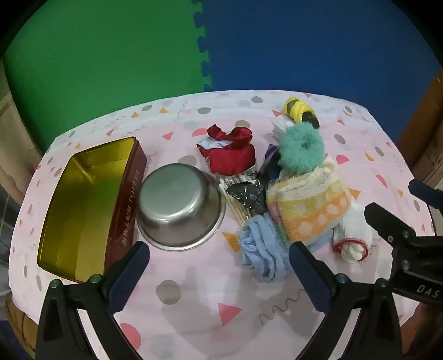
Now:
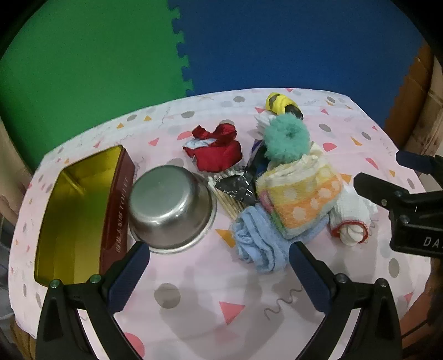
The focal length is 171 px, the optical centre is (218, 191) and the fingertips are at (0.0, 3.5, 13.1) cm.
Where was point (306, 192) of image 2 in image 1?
[315, 208]
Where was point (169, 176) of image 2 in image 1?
[181, 175]
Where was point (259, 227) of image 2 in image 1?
[264, 237]
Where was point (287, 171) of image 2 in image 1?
[299, 184]
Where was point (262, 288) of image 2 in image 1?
[260, 295]
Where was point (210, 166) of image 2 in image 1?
[223, 169]
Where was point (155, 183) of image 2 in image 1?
[167, 181]
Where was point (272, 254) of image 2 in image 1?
[274, 264]
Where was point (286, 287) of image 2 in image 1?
[282, 296]
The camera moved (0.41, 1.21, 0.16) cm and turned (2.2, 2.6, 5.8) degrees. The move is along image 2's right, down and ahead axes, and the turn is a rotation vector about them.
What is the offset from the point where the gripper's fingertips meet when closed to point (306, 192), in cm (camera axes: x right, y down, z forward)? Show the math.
In image 1: (315, 208)
Lens distortion: large, but it mostly cancels out here
With the camera's turn undone = (315, 208) rotated by (-2.2, -2.6, -5.8) degrees = (307, 205)
Parallax in y = 205 − 192 = 13 px
Pixels from centre = 205 − 191 = 14 px
Depth = (focal length × move down − pixels from centre × move ahead) ÷ parallax = (171 × 1.21 − 14 × 0.16) ÷ 13 = (206.91 − 2.24) ÷ 13 = 204.67 ÷ 13 = 15.7 cm
Right of the camera ≈ 8.9 cm
Down from the camera ≈ 0.2 cm
From the fingertips = (right, down, depth) − fingertips = (8.9, 0.2, 15.7) − (0.0, 3.5, 13.1) = (8.9, -3.3, 2.6) cm
Between the fingers? no
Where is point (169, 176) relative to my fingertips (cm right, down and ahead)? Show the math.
In image 1: (181, 175)
Lens distortion: small
With the camera's turn undone = (181, 175) rotated by (-2.2, -2.6, -5.8) degrees = (172, 186)
Parallax in y = 186 − 176 = 10 px
Pixels from centre = 186 − 191 = -5 px
Depth = (focal length × move down − pixels from centre × move ahead) ÷ parallax = (171 × 1.21 − (-5) × 0.16) ÷ 10 = (206.91 − (-0.8)) ÷ 10 = 207.71 ÷ 10 = 20.8 cm
Right of the camera ≈ -6.2 cm
Down from the camera ≈ -1.9 cm
From the fingertips = (right, down, depth) − fingertips = (-6.2, -1.9, 20.8) − (0.0, 3.5, 13.1) = (-6.2, -5.4, 7.7) cm
Between the fingers? no
